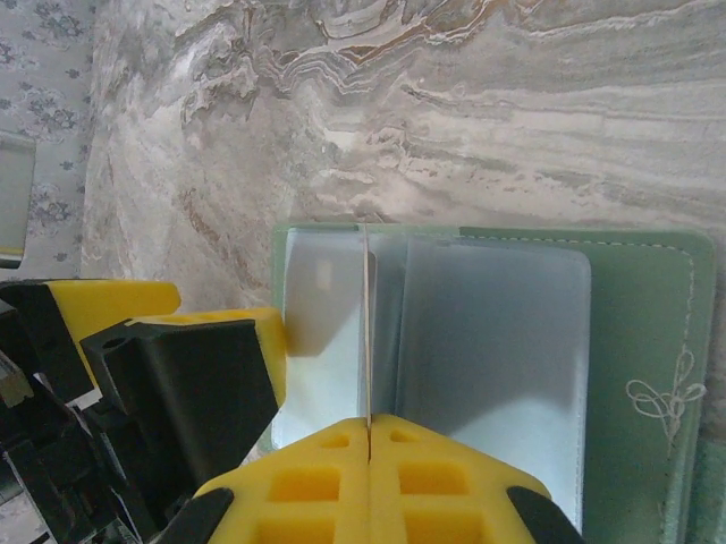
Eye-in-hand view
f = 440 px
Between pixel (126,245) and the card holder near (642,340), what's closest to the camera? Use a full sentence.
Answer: Of the card holder near (642,340) and pixel (126,245), the one nearer the lens is the card holder near (642,340).
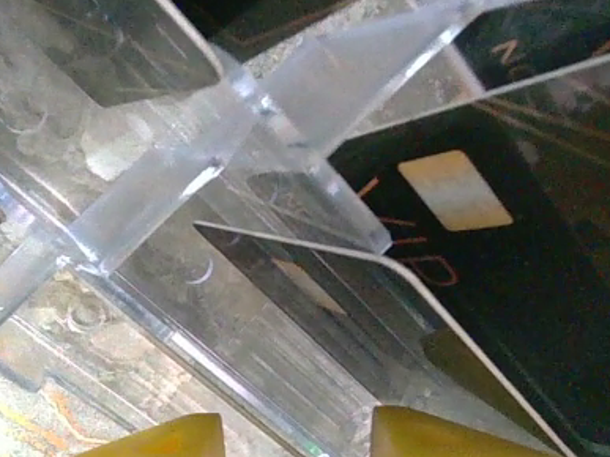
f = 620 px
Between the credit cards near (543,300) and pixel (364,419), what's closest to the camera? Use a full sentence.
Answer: Of pixel (364,419) and the credit cards near (543,300), the one nearer the lens is the credit cards near (543,300).
